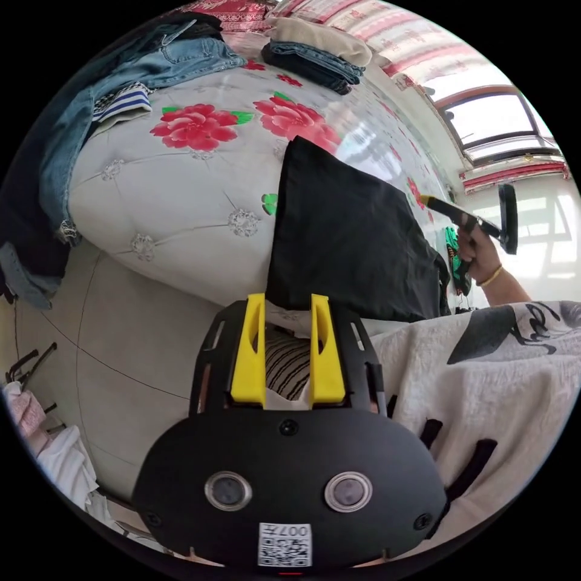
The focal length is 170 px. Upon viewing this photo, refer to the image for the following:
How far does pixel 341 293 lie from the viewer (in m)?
0.206

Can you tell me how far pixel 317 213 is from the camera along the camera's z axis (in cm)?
19.7

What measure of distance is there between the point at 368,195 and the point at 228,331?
0.304 m

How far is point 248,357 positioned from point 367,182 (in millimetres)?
325

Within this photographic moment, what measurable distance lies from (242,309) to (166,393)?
0.989 metres

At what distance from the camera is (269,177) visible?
17.2cm

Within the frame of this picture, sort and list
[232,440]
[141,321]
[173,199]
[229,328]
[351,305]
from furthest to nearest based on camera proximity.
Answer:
[141,321]
[351,305]
[173,199]
[229,328]
[232,440]

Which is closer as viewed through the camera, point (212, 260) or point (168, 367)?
point (212, 260)

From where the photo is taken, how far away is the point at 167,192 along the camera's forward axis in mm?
119

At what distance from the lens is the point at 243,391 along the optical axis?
0.199 ft

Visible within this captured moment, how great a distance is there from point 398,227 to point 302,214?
0.233m

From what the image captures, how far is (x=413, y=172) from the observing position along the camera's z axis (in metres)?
0.480

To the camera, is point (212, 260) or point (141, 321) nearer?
point (212, 260)

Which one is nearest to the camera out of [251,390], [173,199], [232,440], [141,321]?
[232,440]

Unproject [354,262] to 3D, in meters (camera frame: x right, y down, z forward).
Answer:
(0.085, -0.046, 0.222)

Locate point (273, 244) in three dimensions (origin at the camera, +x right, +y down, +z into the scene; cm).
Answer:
(-2.0, -5.3, 16.9)

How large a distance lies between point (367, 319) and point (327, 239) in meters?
0.131

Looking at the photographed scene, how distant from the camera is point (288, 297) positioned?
17.7 cm

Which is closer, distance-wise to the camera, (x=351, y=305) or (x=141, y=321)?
(x=351, y=305)

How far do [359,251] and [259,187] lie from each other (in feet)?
0.514

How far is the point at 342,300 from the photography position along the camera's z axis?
0.209 meters

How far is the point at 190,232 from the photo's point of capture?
13.4 cm

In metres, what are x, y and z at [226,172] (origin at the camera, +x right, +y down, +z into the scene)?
(-0.072, -0.133, 0.147)
